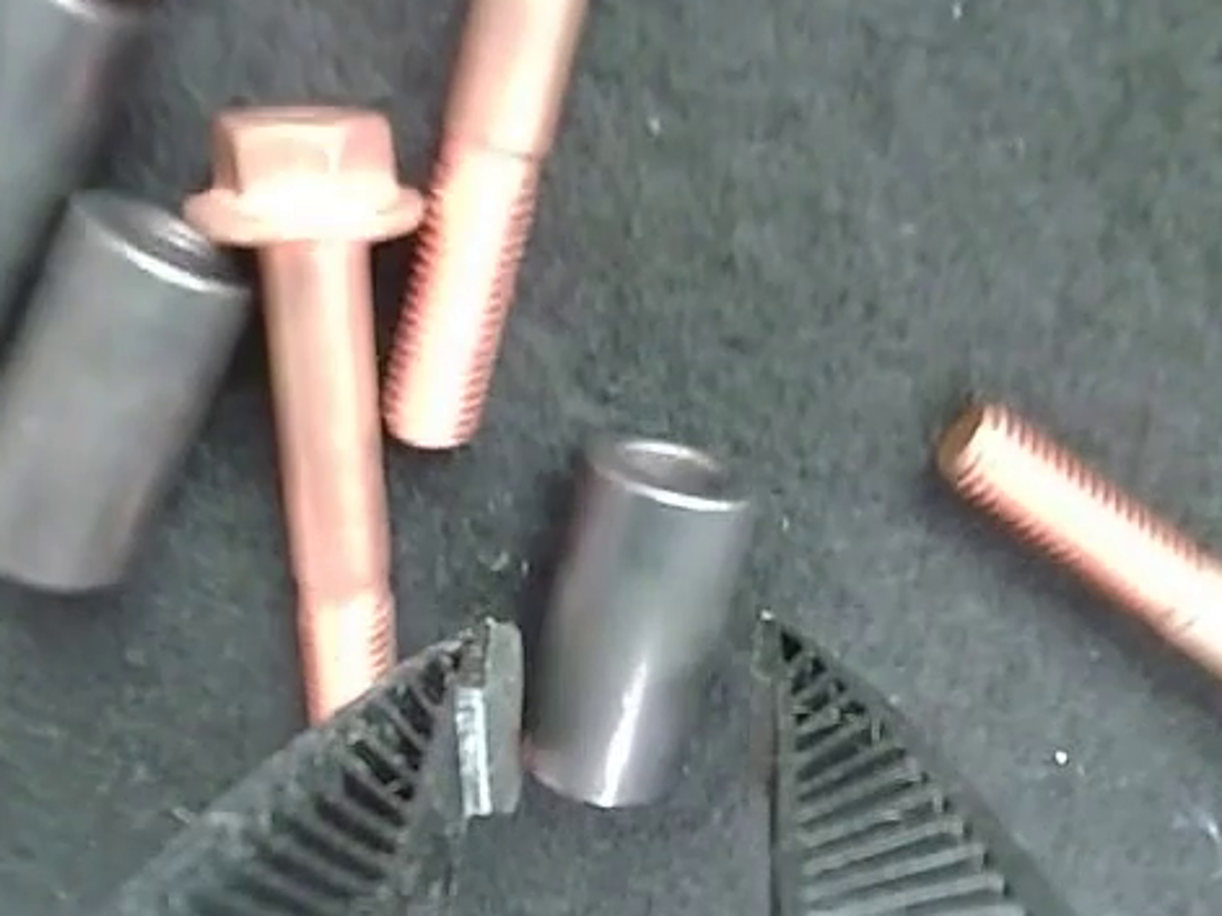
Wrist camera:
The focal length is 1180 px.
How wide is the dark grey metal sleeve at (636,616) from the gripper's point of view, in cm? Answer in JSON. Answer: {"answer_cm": 1.9}
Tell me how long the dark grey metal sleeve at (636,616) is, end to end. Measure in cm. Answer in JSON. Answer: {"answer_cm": 4.0}
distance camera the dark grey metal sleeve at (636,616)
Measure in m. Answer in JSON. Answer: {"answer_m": 0.123}
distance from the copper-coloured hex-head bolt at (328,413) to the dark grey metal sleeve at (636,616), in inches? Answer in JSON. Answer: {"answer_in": 1.5}
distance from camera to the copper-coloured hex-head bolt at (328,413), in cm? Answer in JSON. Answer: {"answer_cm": 11.8}
